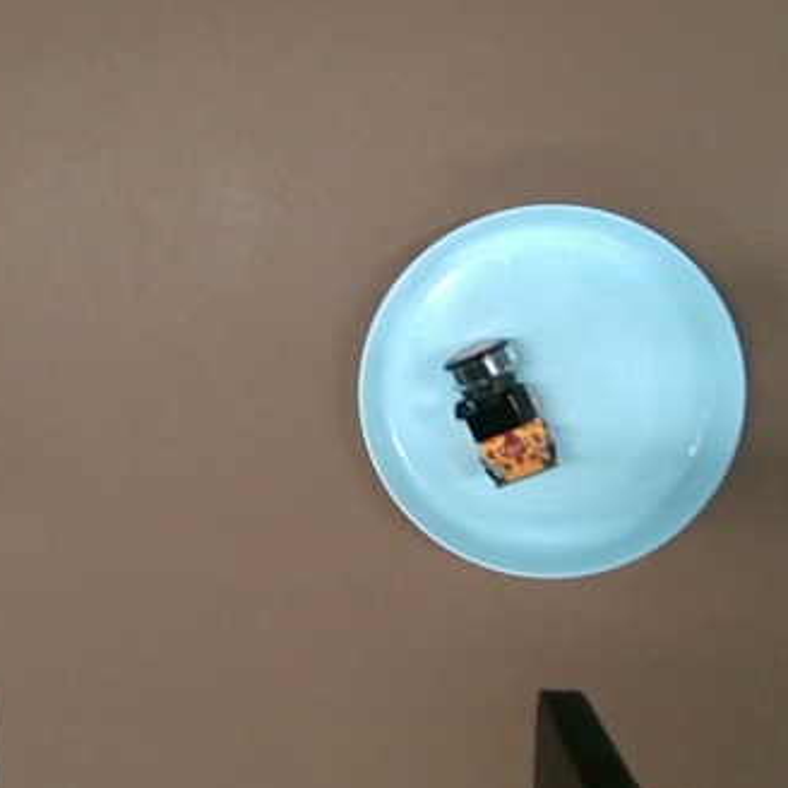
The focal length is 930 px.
Lateral offset direction of the orange switch at (x=498, y=419) relative to the TCP: left or right? right
0.4 metres forward along the gripper axis — would that still leave it short of the blue plate at (x=649, y=308)? Write 1 for yes and 0 for no. 0
How much reach is still needed along the approach axis to get level with the orange switch at (x=498, y=419), in m? Digits only. 0.295
In which direction and by how much should the end effector translate sideways to align with the blue plate at (x=649, y=308), in m? Digits only. Count left as positive. -0.171
Is moving up or moving down in the wrist cam view what aims the gripper at the blue plate at (x=649, y=308)? up
